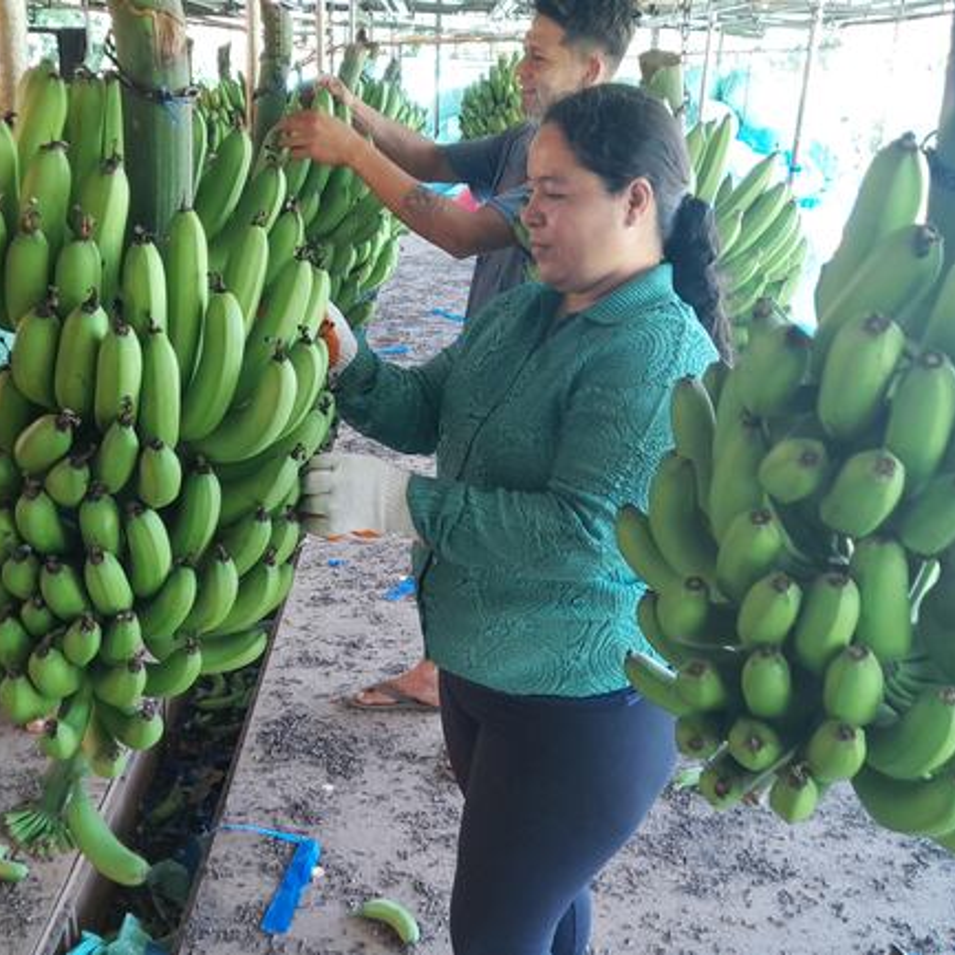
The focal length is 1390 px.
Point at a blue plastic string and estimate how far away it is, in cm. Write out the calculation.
Location: (290, 878)
Edge pixels: (285, 832), (287, 931)
Span in the image = √((287 − 285)² + (931 − 832)²) = 99 px
Physical span ≈ 18.5 cm
Distance = focal length × physical span / span in the image = 1390 × 18.5 / 99 = 259.7 cm
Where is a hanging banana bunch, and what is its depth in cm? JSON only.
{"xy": [929, 528], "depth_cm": 127.4}
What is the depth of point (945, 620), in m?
1.36
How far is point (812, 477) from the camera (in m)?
1.28
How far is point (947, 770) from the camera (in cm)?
135.3
